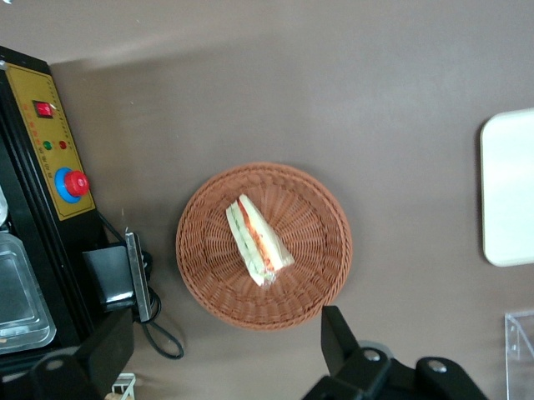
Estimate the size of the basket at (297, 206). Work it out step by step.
True span ~ 29.0 cm
Opposite edges: (176, 246), (351, 246)
Span in pixels = 351 - 176 = 175 px
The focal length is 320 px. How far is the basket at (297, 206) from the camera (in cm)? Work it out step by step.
Depth = focal length * true span / span in pixels = 320 * 29.0 / 175 = 53.0 cm
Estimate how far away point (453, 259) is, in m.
0.587
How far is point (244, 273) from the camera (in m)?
0.591
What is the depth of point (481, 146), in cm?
54.6
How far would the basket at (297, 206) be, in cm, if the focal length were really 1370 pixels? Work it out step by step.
Depth = focal length * true span / span in pixels = 1370 * 29.0 / 175 = 227.0 cm
